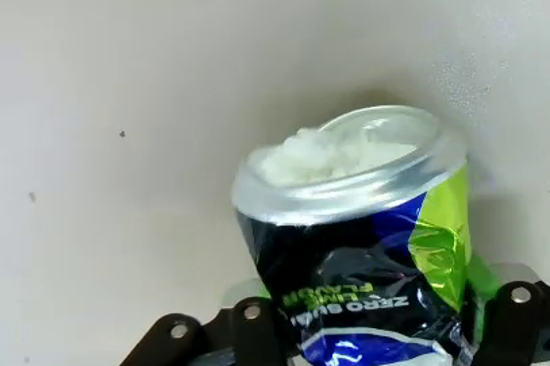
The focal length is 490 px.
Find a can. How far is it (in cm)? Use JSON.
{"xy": [362, 254], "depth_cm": 10.4}
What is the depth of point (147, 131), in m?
0.152
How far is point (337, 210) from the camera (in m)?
0.102
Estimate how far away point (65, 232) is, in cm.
16.2
